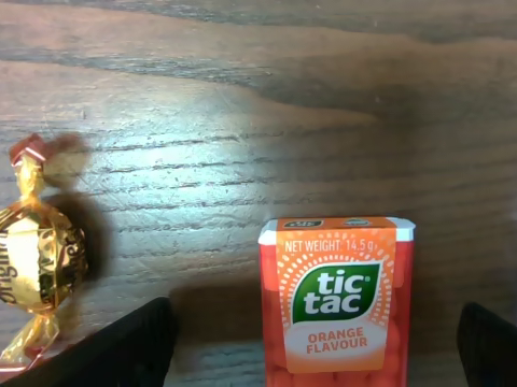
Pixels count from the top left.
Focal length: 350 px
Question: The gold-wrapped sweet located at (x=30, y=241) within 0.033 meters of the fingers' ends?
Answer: no

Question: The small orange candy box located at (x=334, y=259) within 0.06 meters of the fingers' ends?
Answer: yes

